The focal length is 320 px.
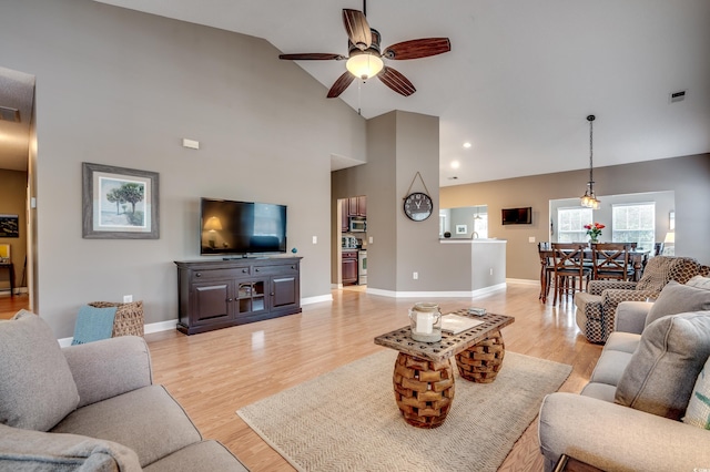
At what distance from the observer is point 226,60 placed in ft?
14.7

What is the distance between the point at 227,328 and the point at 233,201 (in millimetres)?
1656

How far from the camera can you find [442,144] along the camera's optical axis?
700 cm

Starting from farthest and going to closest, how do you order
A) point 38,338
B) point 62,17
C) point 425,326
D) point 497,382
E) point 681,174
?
point 681,174 → point 62,17 → point 497,382 → point 425,326 → point 38,338

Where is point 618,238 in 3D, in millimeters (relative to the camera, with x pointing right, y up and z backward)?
(7357, -77, -9047)

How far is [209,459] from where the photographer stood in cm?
100

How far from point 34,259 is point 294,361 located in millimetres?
3097

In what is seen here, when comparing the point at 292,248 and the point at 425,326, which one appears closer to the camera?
the point at 425,326

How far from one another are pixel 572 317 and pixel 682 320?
3.98 m

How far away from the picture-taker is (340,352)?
3174mm

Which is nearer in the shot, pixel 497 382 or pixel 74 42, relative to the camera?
pixel 497 382

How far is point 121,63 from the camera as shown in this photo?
3.65m

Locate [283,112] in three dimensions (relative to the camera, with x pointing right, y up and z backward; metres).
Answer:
(-1.13, 1.96, -5.12)

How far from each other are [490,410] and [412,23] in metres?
4.22

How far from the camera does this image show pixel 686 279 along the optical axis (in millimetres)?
2854

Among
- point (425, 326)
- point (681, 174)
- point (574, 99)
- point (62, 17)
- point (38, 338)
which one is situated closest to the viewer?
point (38, 338)

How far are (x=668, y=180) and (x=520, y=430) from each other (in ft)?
24.2

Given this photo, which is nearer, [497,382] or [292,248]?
[497,382]

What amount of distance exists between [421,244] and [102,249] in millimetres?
4756

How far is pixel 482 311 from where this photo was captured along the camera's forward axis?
2.61m

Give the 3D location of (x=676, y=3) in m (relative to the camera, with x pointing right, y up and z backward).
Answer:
(3.18, 2.30, -3.21)

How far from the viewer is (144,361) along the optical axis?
1.58m

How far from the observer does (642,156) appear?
6535 mm
